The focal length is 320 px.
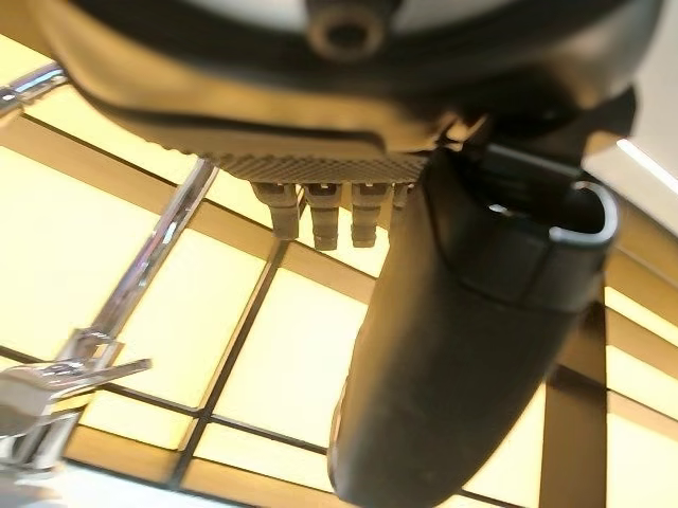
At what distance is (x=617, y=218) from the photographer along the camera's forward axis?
5.5 centimetres

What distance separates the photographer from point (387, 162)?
0.208ft

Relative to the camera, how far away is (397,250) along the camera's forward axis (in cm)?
6.2

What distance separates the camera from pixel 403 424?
67mm

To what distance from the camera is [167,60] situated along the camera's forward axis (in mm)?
52

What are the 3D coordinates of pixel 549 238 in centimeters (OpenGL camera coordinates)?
(2.7, 0.4, -4.4)

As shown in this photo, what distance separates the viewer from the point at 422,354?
0.059 metres

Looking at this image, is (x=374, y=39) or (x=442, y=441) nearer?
(x=374, y=39)

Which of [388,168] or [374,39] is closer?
[374,39]

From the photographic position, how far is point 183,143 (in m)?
0.068

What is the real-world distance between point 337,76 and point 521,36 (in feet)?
0.078

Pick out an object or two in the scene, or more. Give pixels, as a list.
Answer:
- chrome faucet (63, 360)

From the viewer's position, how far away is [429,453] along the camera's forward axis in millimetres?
66

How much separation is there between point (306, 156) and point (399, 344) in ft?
0.138

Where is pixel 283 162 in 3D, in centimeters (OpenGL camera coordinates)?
(-1.5, 2.3, -7.1)

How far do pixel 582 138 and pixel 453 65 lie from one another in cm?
2.3

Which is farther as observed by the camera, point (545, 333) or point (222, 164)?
point (222, 164)

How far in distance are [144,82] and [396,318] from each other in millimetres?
61
